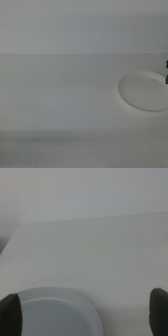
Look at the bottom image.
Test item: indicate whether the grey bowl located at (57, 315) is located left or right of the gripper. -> left
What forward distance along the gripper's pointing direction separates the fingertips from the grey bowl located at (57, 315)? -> 15.8 centimeters.
